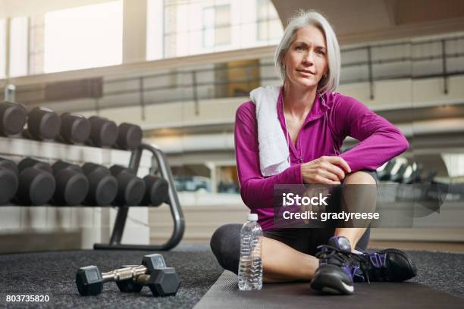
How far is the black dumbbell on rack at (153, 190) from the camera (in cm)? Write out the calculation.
Edge pixels: (155, 175), (155, 206)
Real span ~ 19.5 cm
Apparent span = 206 - 175 = 31 px
Focal length ~ 520 px
Distance = focal length * real span / apparent span = 520 * 19.5 / 31 = 327.1 cm
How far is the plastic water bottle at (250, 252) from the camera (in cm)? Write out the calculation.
Edge pixels: (250, 213), (250, 290)
Real span ~ 22.3 cm
Apparent span = 290 - 213 = 77 px
Distance = focal length * real span / apparent span = 520 * 22.3 / 77 = 150.6 cm
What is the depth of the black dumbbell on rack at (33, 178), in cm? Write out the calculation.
Edge pixels: (30, 157), (30, 205)
Real span ~ 24.1 cm
Apparent span = 205 - 157 = 48 px
Distance = focal length * real span / apparent span = 520 * 24.1 / 48 = 261.1 cm
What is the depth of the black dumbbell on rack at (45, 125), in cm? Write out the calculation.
Edge pixels: (27, 123), (60, 123)
Real span ~ 18.8 cm
Apparent span = 60 - 27 = 33 px
Distance = focal length * real span / apparent span = 520 * 18.8 / 33 = 296.2 cm
